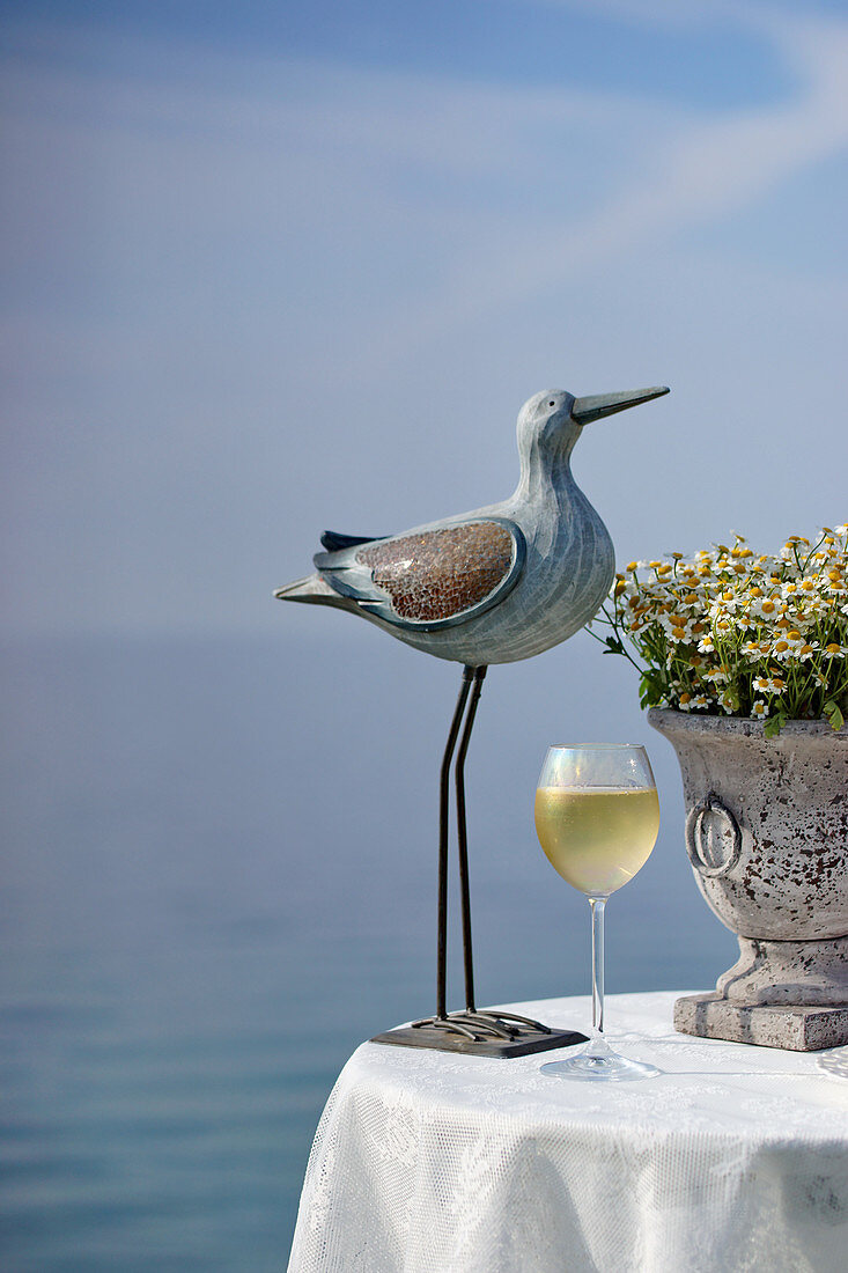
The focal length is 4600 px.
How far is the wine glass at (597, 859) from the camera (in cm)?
298.7
